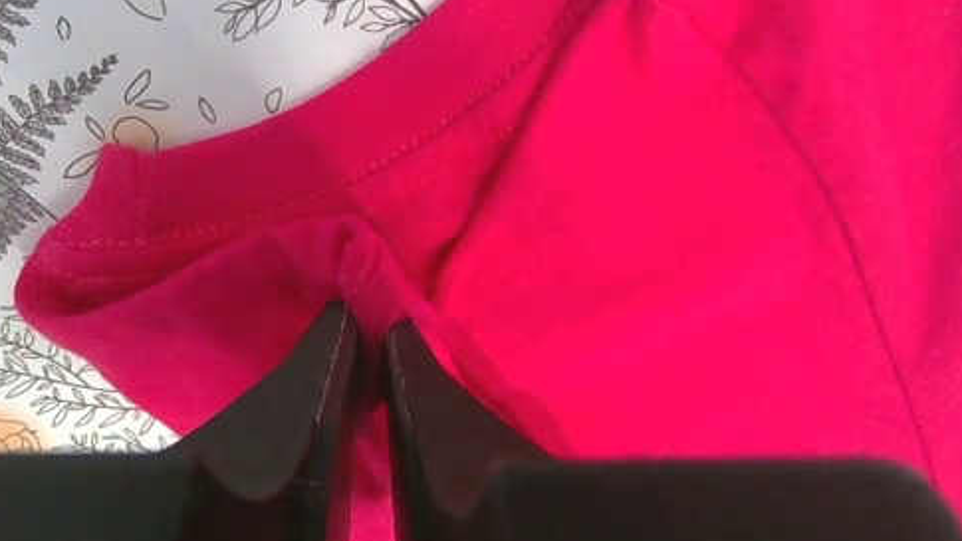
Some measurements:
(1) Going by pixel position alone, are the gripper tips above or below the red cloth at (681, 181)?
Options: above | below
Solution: below
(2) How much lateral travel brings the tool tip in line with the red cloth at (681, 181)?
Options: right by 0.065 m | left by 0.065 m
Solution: right by 0.065 m
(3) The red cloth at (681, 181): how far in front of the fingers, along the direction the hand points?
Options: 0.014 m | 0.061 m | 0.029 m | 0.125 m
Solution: 0.029 m
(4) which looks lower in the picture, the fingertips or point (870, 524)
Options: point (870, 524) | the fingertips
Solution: point (870, 524)
